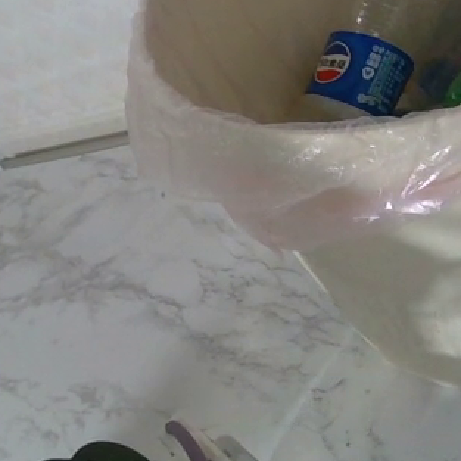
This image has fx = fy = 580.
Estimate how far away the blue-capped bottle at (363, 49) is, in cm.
36.1
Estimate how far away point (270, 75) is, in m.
0.38
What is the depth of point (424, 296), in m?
0.28
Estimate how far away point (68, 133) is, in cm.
82.6
